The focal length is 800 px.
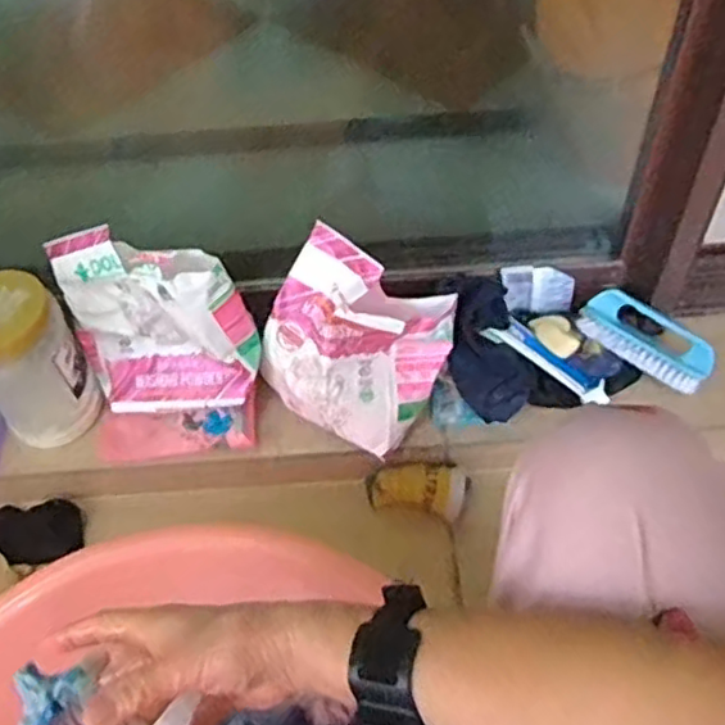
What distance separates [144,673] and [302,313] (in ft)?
1.371

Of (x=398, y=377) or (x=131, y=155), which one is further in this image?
(x=131, y=155)

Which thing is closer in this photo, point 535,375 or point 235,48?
point 535,375

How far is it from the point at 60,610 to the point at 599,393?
0.546 metres

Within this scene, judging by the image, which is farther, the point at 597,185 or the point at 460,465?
the point at 597,185

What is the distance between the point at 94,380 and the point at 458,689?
0.580m

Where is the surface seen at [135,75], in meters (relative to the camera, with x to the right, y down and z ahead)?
(-0.353, -0.448, 1.237)

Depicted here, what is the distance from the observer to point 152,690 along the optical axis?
431 mm

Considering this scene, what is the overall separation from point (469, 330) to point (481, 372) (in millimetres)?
45

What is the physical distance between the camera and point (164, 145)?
43.96 inches

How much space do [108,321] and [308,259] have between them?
220 millimetres

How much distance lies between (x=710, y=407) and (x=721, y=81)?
35.4cm

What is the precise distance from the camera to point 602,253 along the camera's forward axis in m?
0.840

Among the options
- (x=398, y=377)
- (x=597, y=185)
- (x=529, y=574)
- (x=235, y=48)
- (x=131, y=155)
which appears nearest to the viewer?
(x=529, y=574)

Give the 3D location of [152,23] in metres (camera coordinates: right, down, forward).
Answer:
(-0.329, -0.531, 1.243)

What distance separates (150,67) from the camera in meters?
1.243

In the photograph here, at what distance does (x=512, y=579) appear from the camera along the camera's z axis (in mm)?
450

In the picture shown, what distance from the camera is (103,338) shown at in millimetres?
841

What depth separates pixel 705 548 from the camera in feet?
1.342

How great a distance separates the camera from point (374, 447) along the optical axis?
79.5 centimetres

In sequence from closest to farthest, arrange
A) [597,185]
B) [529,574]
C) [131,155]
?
[529,574] → [597,185] → [131,155]

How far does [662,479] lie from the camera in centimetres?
41.7

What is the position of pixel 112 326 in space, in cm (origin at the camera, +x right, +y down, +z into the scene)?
(-25.7, -3.7, 82.4)
